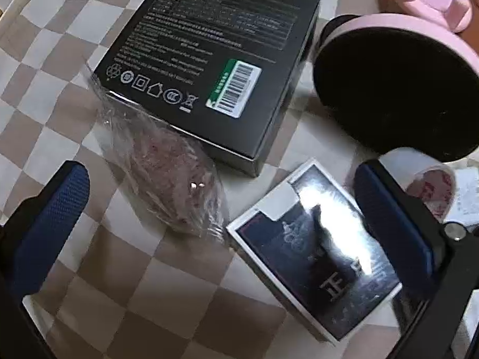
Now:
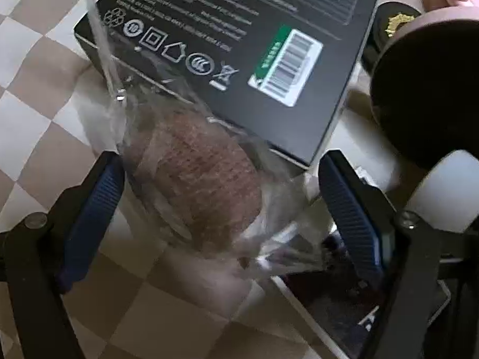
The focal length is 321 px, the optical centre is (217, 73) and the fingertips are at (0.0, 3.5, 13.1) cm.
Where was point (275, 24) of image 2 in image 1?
[225, 59]
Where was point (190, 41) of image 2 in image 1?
[165, 81]
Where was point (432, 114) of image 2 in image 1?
[369, 107]
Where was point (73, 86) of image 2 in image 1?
[94, 118]
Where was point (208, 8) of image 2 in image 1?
[176, 55]
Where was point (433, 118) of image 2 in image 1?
[370, 111]
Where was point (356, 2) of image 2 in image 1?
[291, 29]
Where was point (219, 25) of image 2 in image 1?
[184, 66]
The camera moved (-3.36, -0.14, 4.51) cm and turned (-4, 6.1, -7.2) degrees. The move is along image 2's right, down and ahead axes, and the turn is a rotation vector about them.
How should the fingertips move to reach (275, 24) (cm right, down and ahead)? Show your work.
Match in image 1: (225, 59)
Lens distortion: small
Without the rotation = (225, 59) rotated by (4, -6.1, 7.2) degrees = (194, 35)
Disparity in x = 194 - 275 = -81 px
Pixels from centre = 194 - 217 = -23 px
Depth = (focal length * move right - pixels from centre * move ahead) / disparity = (321 * (-3.36) - (-23) * 4.51) / (-81) = (-1078.56 - (-103.73)) / (-81) = -974.83 / (-81) = 12.0 cm
Right of the camera = (x - centre x) * depth / focal length = (275 - 217) * 12.0 / 321 = 2.2 cm
Down from the camera = (y - centre y) * depth / focal length = (24 - 73) * 12.0 / 321 = -1.8 cm
Offset = (right, down, depth) - fingertips = (2.2, -1.8, 12.0) - (0.0, 3.5, 13.1) = (2.2, -5.3, -1.1) cm
Between the fingers? no
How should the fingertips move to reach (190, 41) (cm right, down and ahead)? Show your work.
Match in image 1: (165, 81)
Lens distortion: small
Without the rotation = (165, 81) rotated by (4, -6.1, 7.2) degrees = (130, 50)
Disparity in x = 130 - 190 = -60 px
Pixels from centre = 130 - 217 = -87 px
Depth = (focal length * move right - pixels from centre * move ahead) / disparity = (321 * (-3.36) - (-87) * 4.51) / (-60) = (-1078.56 - (-392.37)) / (-60) = -686.19 / (-60) = 11.4 cm
Right of the camera = (x - centre x) * depth / focal length = (190 - 217) * 11.4 / 321 = -1.0 cm
Down from the camera = (y - centre y) * depth / focal length = (41 - 73) * 11.4 / 321 = -1.1 cm
Offset = (right, down, depth) - fingertips = (-1.0, -1.1, 11.4) - (0.0, 3.5, 13.1) = (-1.0, -4.6, -1.7) cm
Between the fingers? no
